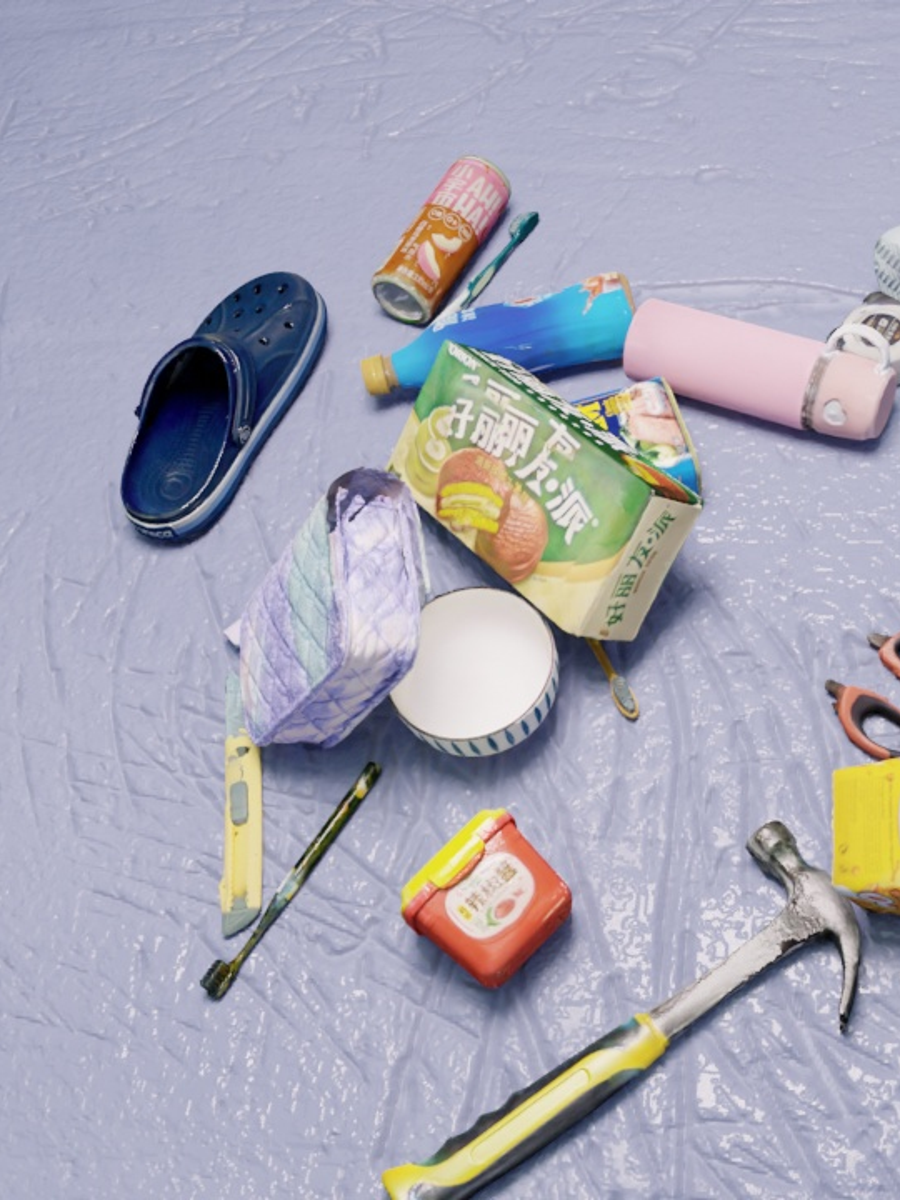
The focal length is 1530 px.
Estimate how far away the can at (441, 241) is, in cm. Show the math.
Opposite edges: (494, 164), (390, 316)
Actual span across the view ≈ 15.3 cm
Apparent span = √((494 − 390)² + (316 − 164)²) = 184 px
Depth = focal length × actual span ÷ apparent span = 1530 × 15.3 ÷ 184 = 127.2 cm
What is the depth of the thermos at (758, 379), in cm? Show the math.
Opposite edges: (624, 338), (892, 408)
Actual span across the view ≈ 20.5 cm
Apparent span = √((892 − 624)² + (408 − 338)²) = 277 px
Depth = focal length × actual span ÷ apparent span = 1530 × 20.5 ÷ 277 = 113.2 cm
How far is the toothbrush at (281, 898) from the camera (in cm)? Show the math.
Opposite edges: (375, 762), (207, 996)
Actual span across the view ≈ 19.1 cm
Apparent span = √((375 − 207)² + (996 − 762)²) = 288 px
Depth = focal length × actual span ÷ apparent span = 1530 × 19.1 ÷ 288 = 101.5 cm
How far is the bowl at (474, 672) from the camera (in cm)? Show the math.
Opposite edges: (476, 586), (476, 757)
Actual span across the view ≈ 11.6 cm
Apparent span = 757 − 586 = 171 px
Depth = focal length × actual span ÷ apparent span = 1530 × 11.6 ÷ 171 = 103.8 cm
